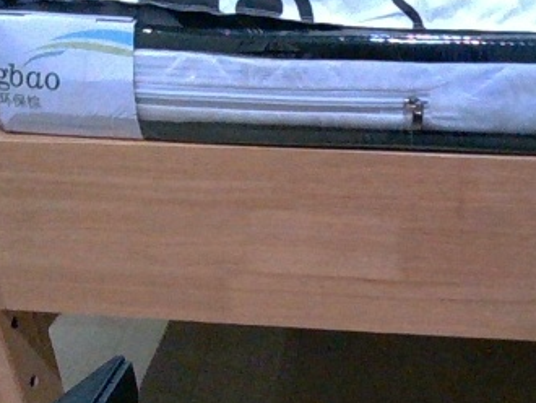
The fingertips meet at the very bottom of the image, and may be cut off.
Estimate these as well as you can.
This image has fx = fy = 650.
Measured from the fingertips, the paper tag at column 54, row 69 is 0.426 m away.
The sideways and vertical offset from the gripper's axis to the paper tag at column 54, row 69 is 0.202 m to the left and 0.046 m down.
